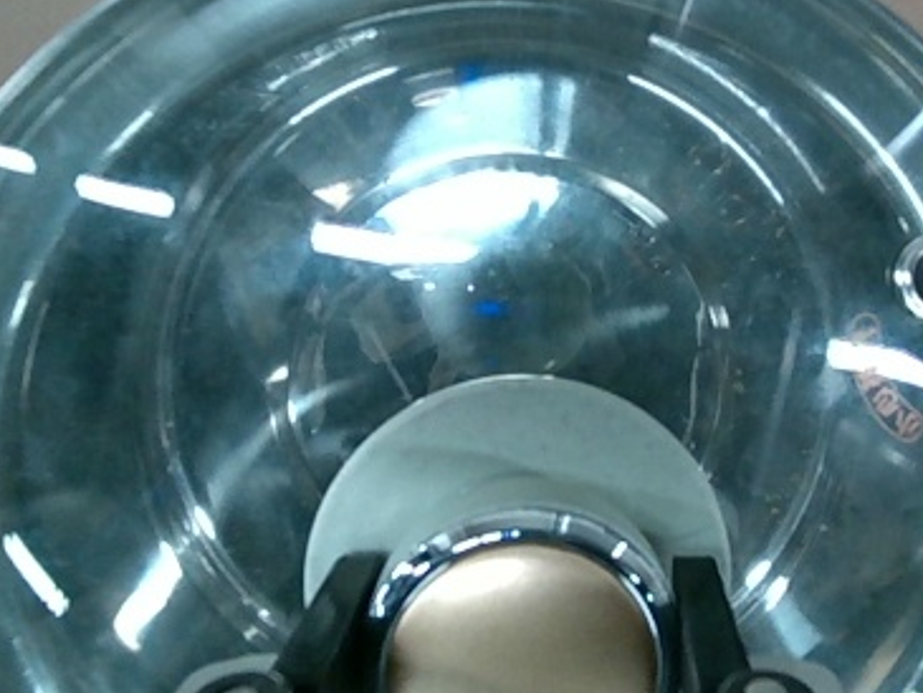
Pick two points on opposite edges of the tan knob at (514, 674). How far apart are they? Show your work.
Actual size: about 3.7 cm
Opposite edges: (385, 674), (656, 674)
Size in the image = 656 - 385 = 271 px
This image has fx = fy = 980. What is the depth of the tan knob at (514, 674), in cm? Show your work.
Distance = focal length * actual size / size in the image = 980 * 3.7 / 271 = 13.4 cm
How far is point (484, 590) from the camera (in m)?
0.134
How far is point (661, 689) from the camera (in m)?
0.135
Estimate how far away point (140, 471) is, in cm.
20.6
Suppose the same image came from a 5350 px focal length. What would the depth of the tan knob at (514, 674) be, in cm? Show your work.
Distance = focal length * actual size / size in the image = 5350 * 3.7 / 271 = 73.0 cm
